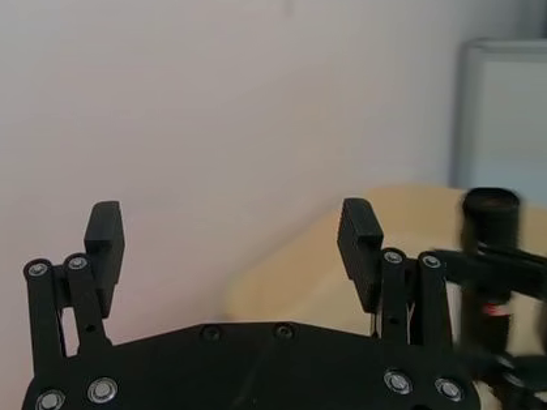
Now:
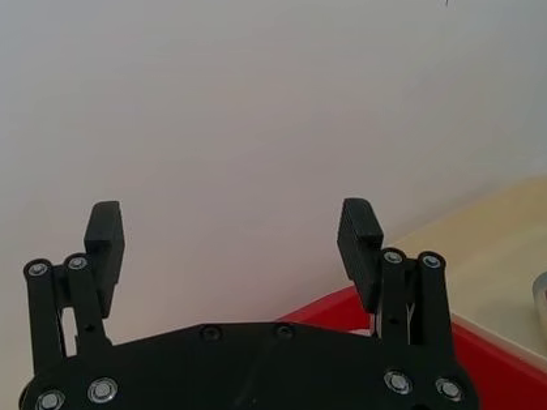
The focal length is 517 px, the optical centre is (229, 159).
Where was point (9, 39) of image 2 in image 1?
out of view
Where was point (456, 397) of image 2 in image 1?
on the gripper
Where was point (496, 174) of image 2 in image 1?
[348, 188]
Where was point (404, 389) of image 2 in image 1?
on the gripper
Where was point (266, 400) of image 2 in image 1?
on the gripper
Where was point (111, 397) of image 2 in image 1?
on the gripper
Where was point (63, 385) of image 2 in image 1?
on the gripper
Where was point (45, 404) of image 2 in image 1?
on the gripper
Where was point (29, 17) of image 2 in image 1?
out of view
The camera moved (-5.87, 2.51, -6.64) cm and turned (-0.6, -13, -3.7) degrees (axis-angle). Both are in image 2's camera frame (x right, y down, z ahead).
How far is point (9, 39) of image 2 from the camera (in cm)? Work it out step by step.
In image 1: out of view, so can't triangulate
Depth ≈ 33.1 cm
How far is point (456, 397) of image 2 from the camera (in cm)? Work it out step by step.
In image 1: it moves with the camera, so can't triangulate
Depth ≈ 10.8 cm
